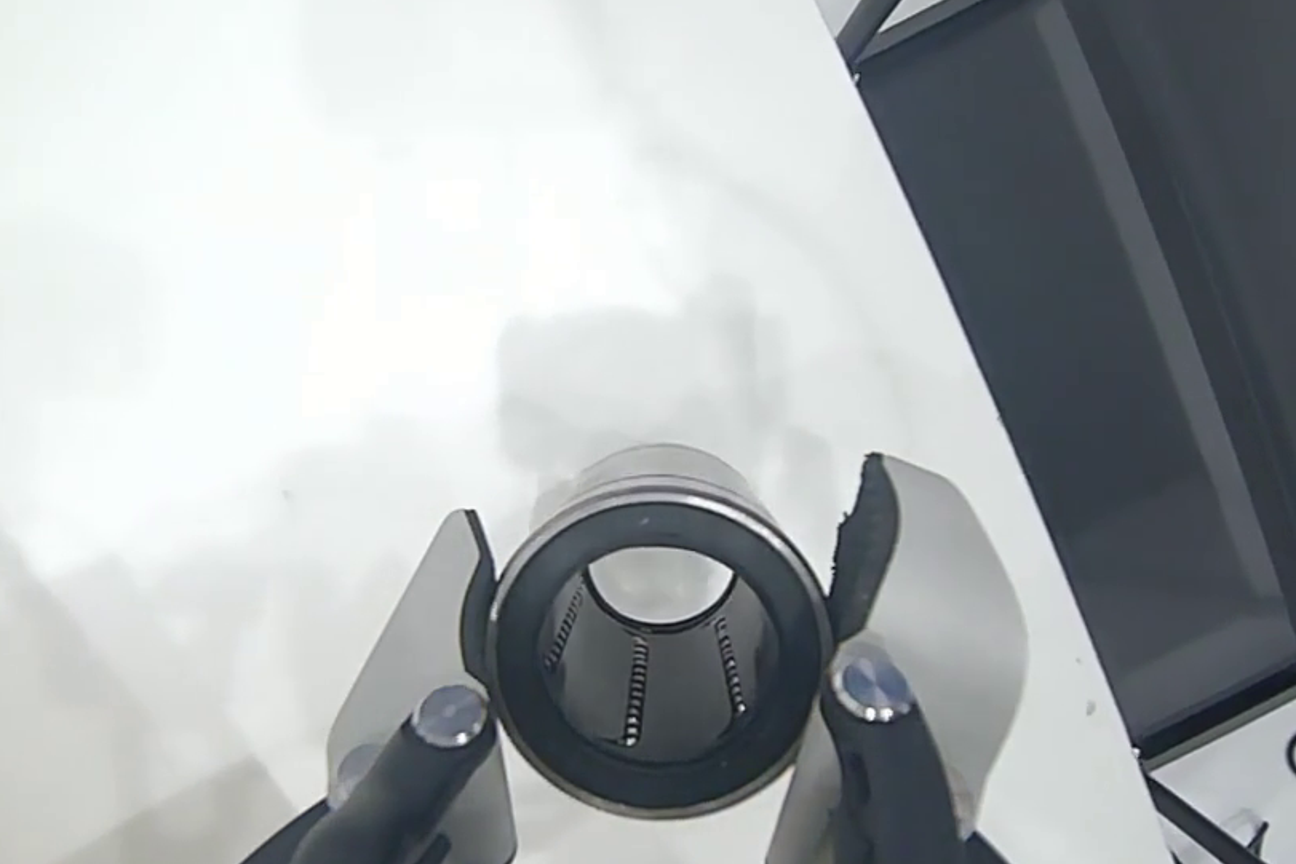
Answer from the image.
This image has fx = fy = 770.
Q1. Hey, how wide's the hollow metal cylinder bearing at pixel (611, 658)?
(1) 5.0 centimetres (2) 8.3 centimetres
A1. 1

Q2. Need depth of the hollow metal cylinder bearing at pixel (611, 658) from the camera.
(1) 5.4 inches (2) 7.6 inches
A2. 1

